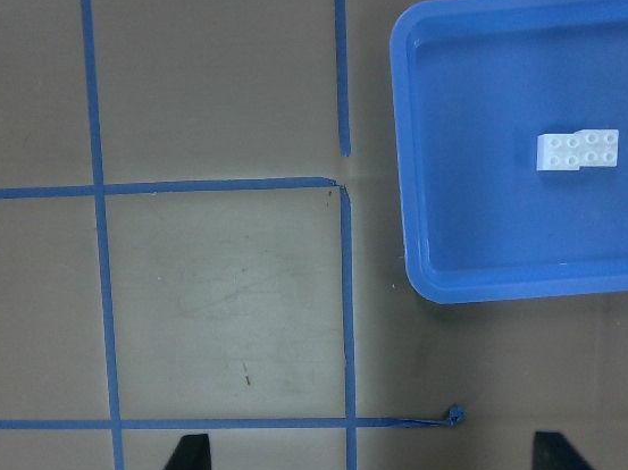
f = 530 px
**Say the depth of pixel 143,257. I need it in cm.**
52.6 centimetres

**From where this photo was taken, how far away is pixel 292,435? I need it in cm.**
52.7 centimetres

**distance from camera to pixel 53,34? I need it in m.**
0.517 metres

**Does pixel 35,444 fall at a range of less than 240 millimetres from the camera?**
no

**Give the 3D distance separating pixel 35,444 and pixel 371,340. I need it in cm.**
36.7 centimetres

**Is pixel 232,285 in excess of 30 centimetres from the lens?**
yes

